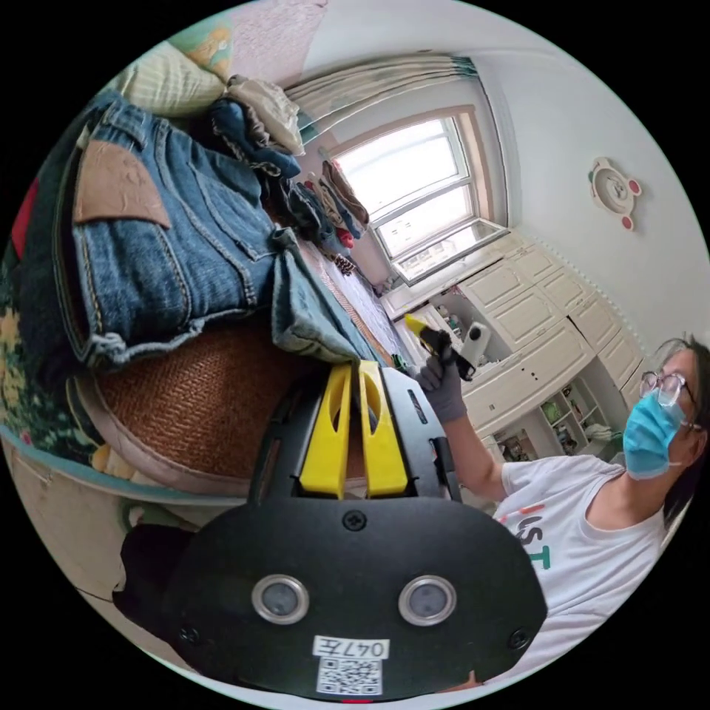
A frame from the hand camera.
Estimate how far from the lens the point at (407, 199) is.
2.75 m

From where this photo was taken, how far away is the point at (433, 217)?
3.04 m

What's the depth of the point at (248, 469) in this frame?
0.14 m

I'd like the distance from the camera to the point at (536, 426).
2.15 m

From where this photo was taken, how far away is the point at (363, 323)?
1.23 m

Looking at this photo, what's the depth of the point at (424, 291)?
2.96 m

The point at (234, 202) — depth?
0.27 m

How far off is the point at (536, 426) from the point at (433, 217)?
3.74 m

